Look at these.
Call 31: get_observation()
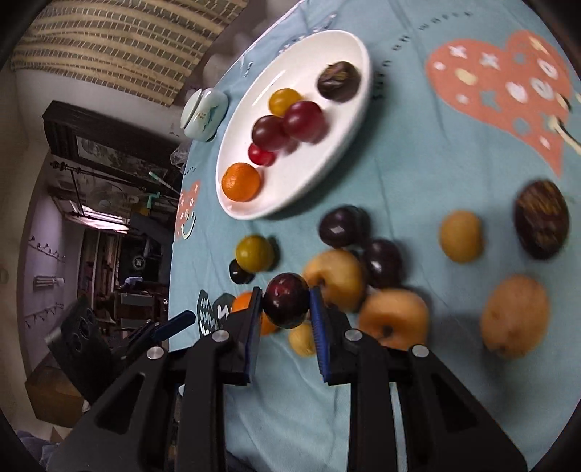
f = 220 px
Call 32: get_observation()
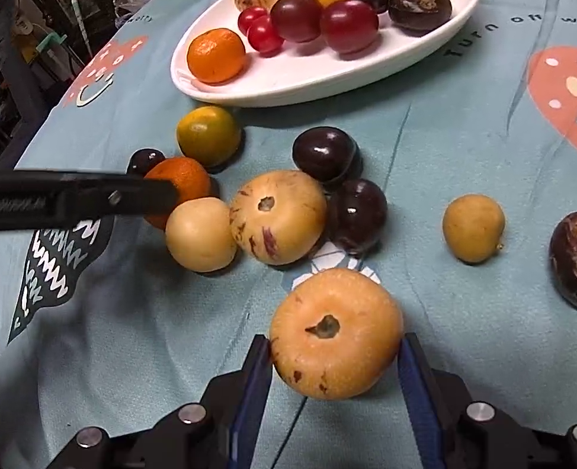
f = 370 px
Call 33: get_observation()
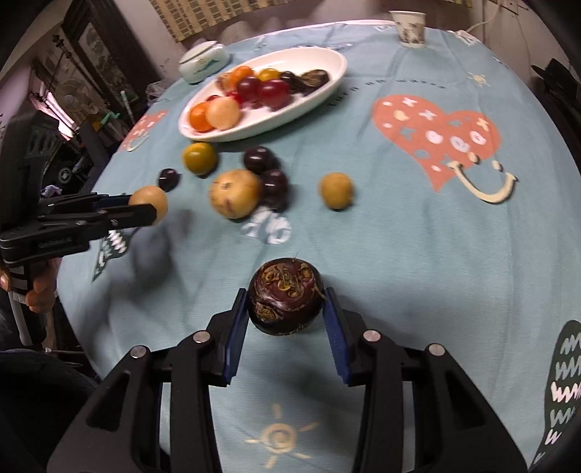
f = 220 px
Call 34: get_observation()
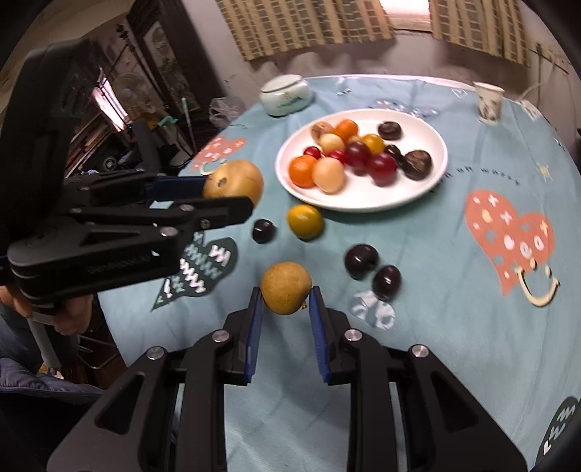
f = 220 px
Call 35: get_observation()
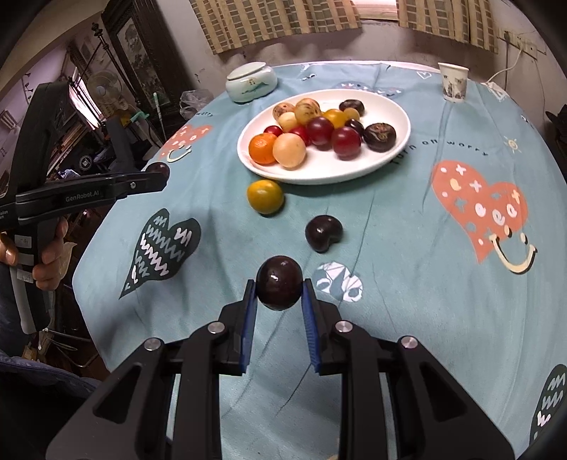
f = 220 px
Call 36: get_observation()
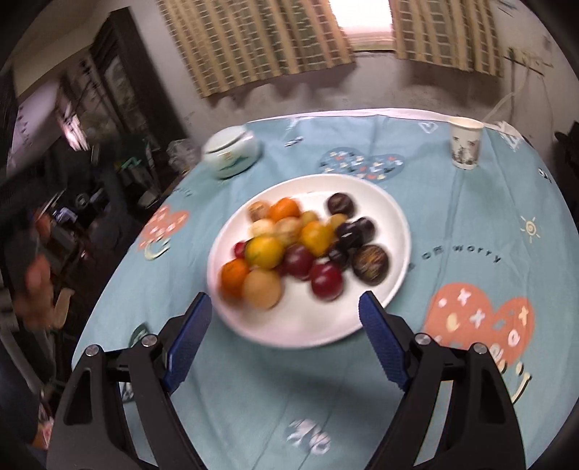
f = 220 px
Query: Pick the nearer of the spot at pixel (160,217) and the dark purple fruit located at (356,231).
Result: dark purple fruit located at (356,231)
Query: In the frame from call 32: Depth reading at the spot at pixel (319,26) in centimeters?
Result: 21.7
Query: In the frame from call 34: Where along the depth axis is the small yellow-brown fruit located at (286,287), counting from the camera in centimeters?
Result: 10.9
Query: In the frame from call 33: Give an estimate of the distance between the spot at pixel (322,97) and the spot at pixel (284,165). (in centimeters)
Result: 9.1
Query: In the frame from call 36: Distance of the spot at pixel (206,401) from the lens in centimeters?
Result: 19.3
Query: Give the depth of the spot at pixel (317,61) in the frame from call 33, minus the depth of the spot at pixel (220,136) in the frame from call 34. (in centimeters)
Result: -26.5
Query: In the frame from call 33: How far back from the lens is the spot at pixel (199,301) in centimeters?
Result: 17.3
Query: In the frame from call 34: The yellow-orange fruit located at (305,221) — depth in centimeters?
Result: 24.7
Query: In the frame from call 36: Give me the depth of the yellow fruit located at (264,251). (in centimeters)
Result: 23.2
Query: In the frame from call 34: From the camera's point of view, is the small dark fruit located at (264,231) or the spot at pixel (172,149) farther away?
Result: spot at pixel (172,149)
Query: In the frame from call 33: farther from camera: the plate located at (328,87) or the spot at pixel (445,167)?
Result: plate located at (328,87)
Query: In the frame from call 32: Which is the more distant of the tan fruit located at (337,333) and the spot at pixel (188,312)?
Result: spot at pixel (188,312)
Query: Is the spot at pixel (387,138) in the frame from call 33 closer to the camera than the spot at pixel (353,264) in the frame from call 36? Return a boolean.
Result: true
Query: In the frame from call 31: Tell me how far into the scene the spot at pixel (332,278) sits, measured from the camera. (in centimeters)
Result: 13.4
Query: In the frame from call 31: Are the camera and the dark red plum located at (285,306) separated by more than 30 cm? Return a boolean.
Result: false
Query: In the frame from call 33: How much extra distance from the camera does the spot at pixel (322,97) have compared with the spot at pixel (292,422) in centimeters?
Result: 9.3
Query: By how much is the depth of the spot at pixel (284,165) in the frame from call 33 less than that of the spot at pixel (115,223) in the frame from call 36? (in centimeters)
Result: 136.4
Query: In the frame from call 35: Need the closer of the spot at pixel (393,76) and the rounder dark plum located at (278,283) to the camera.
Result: rounder dark plum located at (278,283)
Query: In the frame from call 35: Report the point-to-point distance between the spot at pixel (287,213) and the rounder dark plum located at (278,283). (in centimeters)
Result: 14.3
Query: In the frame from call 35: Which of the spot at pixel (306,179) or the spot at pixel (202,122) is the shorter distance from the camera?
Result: spot at pixel (306,179)
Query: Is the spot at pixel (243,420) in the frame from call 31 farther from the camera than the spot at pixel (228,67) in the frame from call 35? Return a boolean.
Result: false
